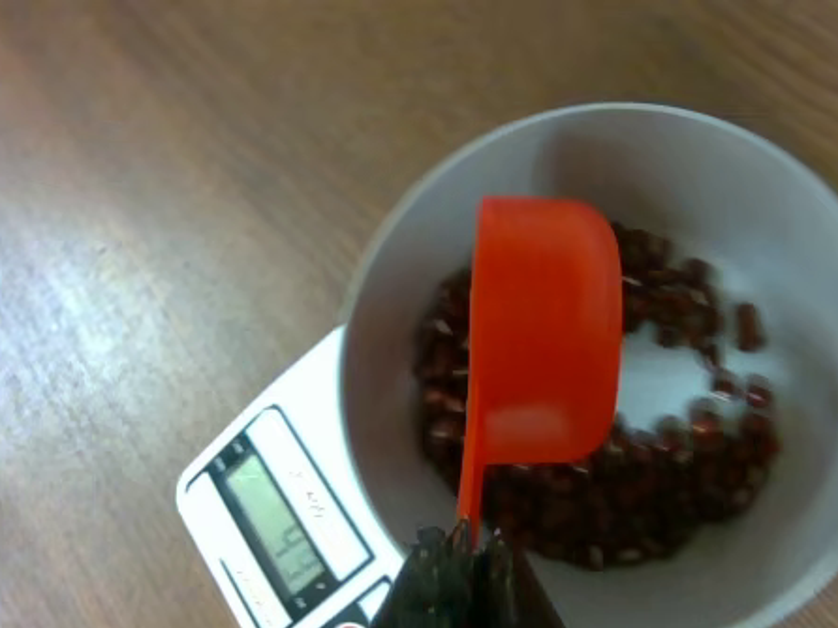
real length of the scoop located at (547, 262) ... 0.056m.
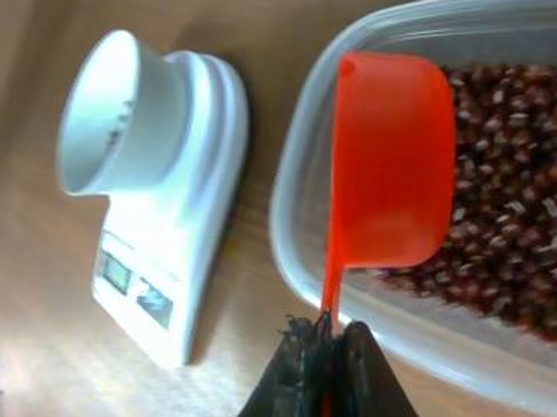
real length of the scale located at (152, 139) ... 0.221m.
